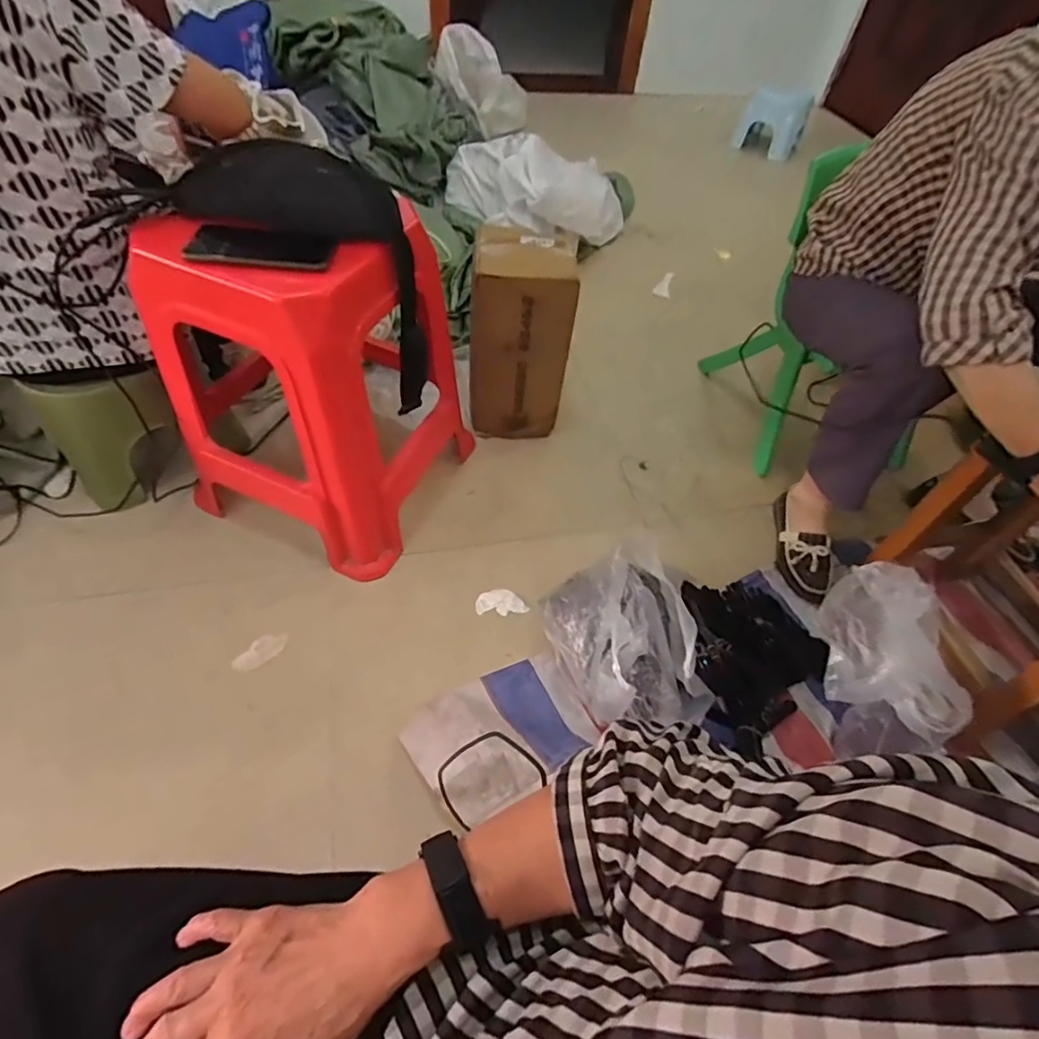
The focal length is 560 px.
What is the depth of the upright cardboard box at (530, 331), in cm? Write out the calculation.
Endpoints: (523, 229), (509, 439)
Physical size ~ 41.0 cm
Size in the image = sqrt((523 - 509)**2 + (439 - 229)**2) = 210 px
Depth = focal length * physical size / size in the image = 560 * 41.0 / 210 = 109.3 cm
